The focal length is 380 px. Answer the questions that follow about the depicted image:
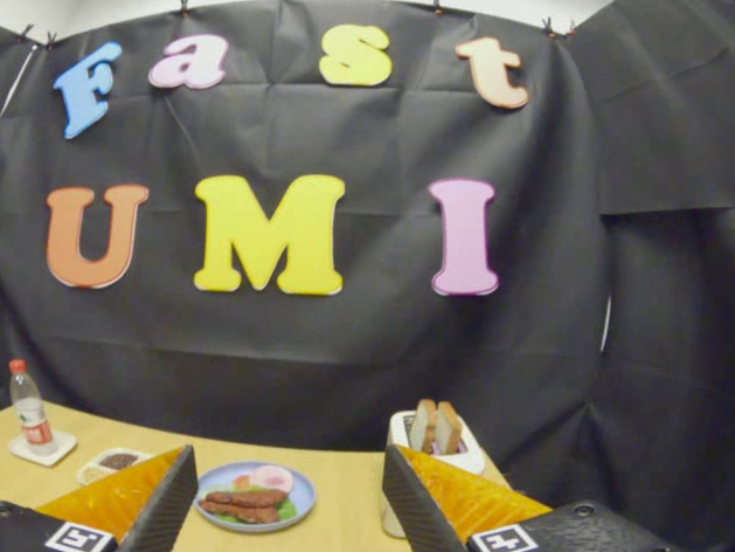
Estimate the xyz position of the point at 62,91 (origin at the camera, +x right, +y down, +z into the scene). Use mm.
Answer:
(-929, -702, 750)

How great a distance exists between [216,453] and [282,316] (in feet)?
1.24

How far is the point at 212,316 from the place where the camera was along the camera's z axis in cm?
80.6

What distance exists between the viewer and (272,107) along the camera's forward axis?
0.88m

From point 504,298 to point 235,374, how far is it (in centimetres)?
68.0

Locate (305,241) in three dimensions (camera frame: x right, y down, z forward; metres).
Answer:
(-0.141, -0.091, 0.854)

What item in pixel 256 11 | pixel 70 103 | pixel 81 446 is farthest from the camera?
pixel 256 11

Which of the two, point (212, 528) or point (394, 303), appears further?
point (394, 303)

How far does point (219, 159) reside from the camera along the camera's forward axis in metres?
0.84

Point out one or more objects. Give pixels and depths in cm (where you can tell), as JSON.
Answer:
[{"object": "water bottle", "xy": [28, 408]}, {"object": "small dish", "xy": [112, 462], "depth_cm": 47.1}]

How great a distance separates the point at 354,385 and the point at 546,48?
133.9 cm

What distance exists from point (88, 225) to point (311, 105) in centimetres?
69.2

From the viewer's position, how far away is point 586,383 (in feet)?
2.86

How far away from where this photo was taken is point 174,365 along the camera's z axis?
0.78m

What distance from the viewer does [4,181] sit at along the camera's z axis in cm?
68.8

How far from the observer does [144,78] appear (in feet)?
2.65

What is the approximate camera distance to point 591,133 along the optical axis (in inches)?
35.06

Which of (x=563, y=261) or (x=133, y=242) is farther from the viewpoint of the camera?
(x=563, y=261)
